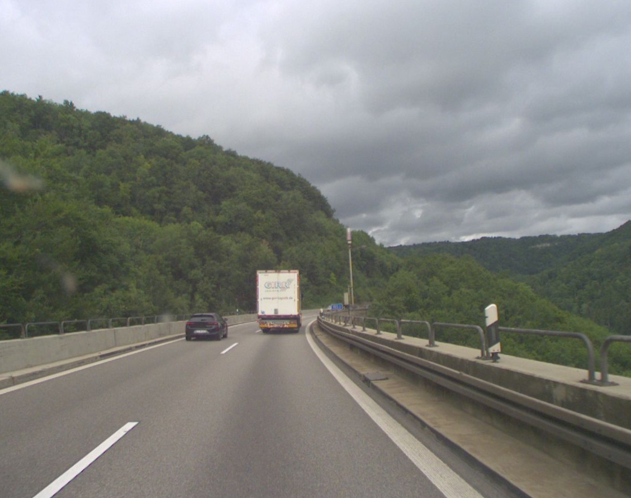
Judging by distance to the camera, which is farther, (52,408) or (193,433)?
(52,408)

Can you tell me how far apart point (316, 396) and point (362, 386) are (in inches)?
58.1

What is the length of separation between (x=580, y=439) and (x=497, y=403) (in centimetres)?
153

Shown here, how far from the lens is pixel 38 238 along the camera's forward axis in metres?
19.9

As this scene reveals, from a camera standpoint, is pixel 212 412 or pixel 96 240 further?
pixel 96 240

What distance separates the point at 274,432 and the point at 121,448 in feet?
6.03

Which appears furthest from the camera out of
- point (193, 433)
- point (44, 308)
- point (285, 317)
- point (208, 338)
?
point (285, 317)

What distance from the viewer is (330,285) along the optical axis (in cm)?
2706

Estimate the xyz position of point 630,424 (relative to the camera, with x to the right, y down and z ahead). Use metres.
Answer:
(2.20, 1.23, 3.98)

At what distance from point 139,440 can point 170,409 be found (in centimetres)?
196

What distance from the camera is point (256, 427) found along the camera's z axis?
267 inches

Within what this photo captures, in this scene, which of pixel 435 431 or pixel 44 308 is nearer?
pixel 435 431

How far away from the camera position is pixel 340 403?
28.5ft

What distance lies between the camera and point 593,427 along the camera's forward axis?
4.08 metres

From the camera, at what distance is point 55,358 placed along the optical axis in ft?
47.8

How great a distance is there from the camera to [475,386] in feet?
21.5

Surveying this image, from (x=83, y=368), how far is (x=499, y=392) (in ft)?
38.8

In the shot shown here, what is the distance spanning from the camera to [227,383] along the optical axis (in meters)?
11.0

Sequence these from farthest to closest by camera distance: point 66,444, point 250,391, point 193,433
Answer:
1. point 250,391
2. point 193,433
3. point 66,444

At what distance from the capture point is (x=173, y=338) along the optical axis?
90.4 ft

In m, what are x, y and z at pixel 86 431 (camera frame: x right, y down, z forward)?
(-2.91, 2.29, 6.41)

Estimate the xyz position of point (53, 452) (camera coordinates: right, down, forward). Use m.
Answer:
(-2.86, 2.19, 5.45)

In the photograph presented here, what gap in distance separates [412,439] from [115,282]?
2746 centimetres
